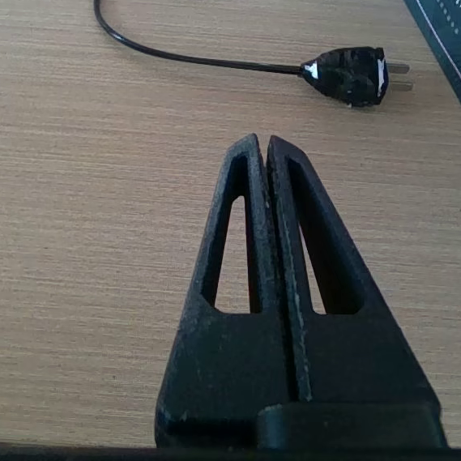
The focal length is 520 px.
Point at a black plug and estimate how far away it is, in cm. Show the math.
Location: (349, 73)
Edges: (356, 47), (356, 105)
Span in the image = 105 - 47 = 58 px
Actual span ≈ 3.0 cm
Distance = focal length * actual span / span in the image = 520 * 3.0 / 58 = 26.9 cm
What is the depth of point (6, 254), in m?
0.232
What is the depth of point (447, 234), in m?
0.244
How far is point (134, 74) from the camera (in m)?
0.286
